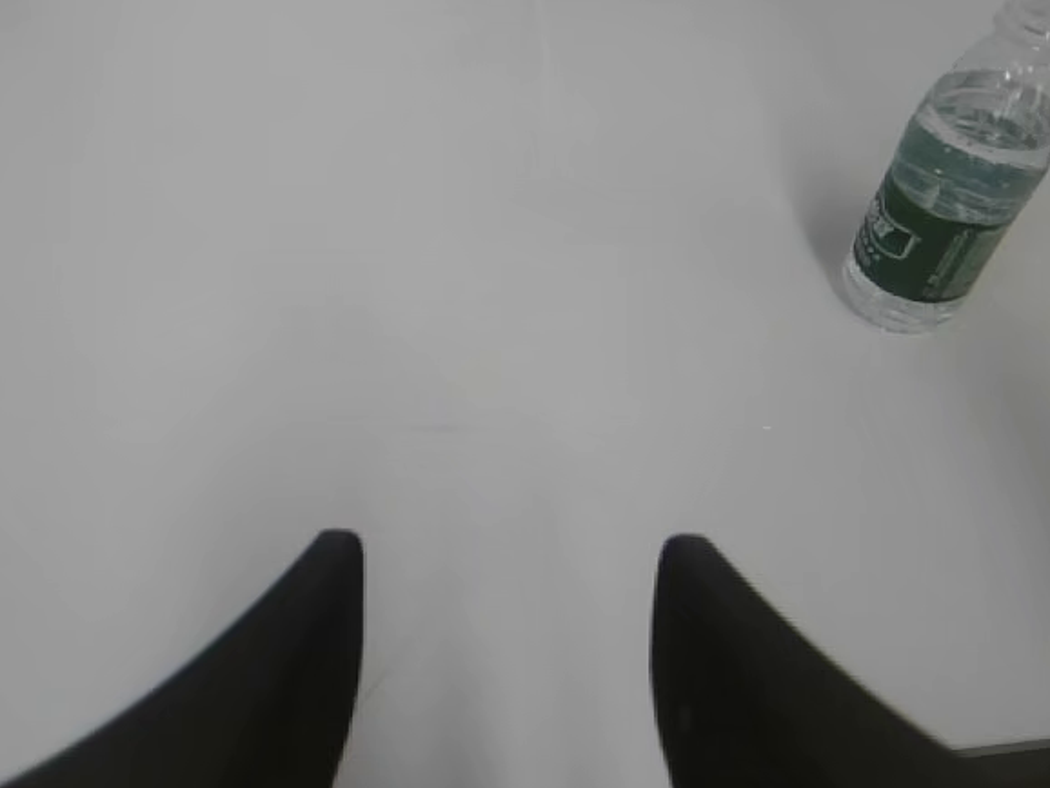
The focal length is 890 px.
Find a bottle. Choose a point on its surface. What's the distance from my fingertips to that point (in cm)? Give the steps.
Where the fingertips would meet: at (523, 584), depth ≈ 12.0 cm
Bottle: at (958, 171), depth ≈ 37.8 cm
Ahead = object depth - fingertip depth = 37.8 - 12.0 = 25.8 cm
Right of the fingertips ≈ 18.8 cm
Down from the fingertips ≈ -10.5 cm
Straight-line distance = sqrt(ahead^2 + right^2 + down^2) = sqrt(25.8^2 + 18.8^2 + (-10.5)^2) = 33.6 cm
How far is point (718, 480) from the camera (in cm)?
39.9
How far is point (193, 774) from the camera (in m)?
0.07
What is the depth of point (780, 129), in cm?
56.1
